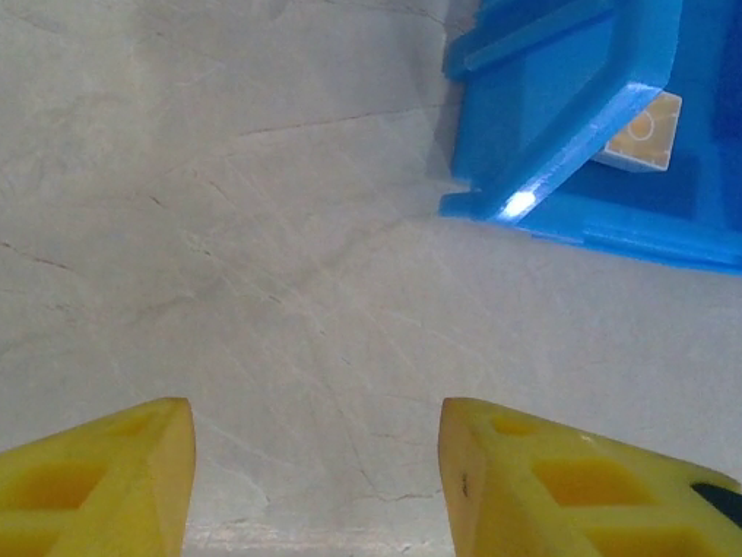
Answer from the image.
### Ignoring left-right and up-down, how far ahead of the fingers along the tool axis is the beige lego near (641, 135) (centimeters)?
15.6

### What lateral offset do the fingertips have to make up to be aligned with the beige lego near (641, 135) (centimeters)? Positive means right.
13.5

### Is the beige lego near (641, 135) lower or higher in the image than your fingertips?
higher

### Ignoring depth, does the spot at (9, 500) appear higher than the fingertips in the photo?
no

